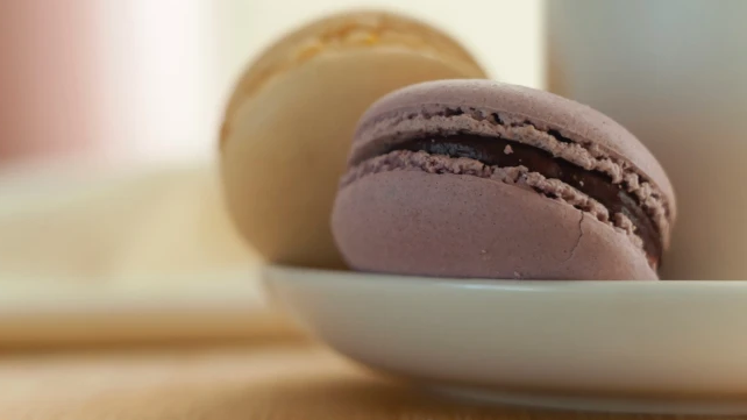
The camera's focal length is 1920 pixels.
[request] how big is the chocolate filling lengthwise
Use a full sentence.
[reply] The longest visible dimension of the chocolate filling is 1.5 inches.
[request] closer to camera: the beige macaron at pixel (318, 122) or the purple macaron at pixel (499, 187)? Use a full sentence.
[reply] In the depth comparison of the beige macaron at pixel (318, 122) and the purple macaron at pixel (499, 187), the closer one is the purple macaron.
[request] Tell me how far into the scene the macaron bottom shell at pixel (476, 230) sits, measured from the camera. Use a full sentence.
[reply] The distance from the camera to the macaron bottom shell at pixel (476, 230) is 10.1 inches.
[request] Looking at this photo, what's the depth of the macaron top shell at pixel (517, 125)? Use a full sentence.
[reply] Measured from the camera, the macaron top shell at pixel (517, 125) is 10.2 inches away.
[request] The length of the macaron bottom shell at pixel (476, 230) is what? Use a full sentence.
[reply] The overall length of the macaron bottom shell at pixel (476, 230) works out to 1.7 inches.
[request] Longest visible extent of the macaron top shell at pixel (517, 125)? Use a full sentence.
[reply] The longest visible dimension of the macaron top shell at pixel (517, 125) is 1.6 inches.
